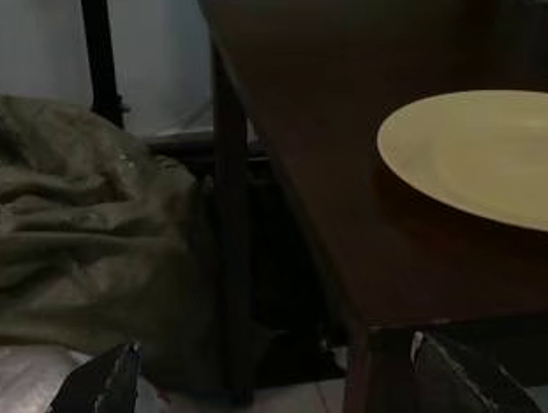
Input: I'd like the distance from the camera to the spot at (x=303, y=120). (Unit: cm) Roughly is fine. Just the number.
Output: 58
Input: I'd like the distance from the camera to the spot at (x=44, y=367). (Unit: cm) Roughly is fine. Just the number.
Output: 88
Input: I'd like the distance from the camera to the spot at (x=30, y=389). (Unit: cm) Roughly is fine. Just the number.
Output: 85
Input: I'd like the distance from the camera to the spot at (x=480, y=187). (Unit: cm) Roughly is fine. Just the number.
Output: 49
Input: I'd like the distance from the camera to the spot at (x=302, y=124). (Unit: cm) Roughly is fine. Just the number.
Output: 57
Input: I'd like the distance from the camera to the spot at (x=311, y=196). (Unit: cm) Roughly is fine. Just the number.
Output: 48
